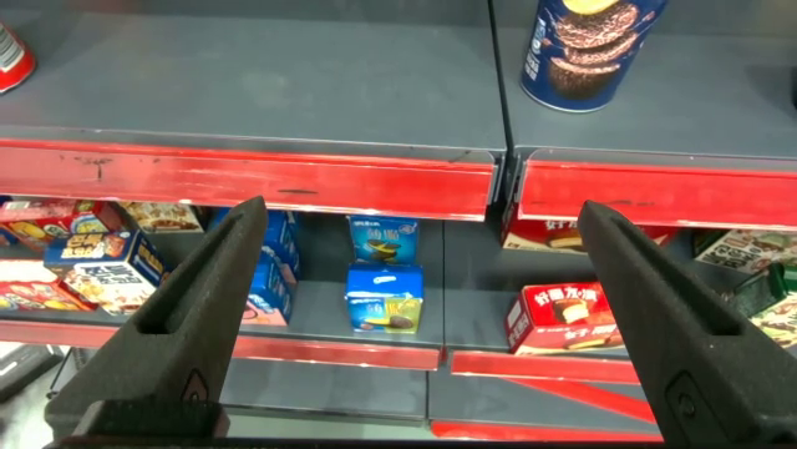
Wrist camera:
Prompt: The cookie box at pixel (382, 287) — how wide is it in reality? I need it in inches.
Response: 3.8

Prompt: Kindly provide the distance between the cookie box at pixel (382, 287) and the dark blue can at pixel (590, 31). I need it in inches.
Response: 14.1

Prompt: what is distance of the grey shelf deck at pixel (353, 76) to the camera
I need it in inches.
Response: 12.2

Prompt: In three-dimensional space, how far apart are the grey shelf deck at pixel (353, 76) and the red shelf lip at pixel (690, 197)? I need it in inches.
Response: 10.1

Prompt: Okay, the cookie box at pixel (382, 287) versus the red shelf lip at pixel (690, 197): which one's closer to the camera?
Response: red shelf lip

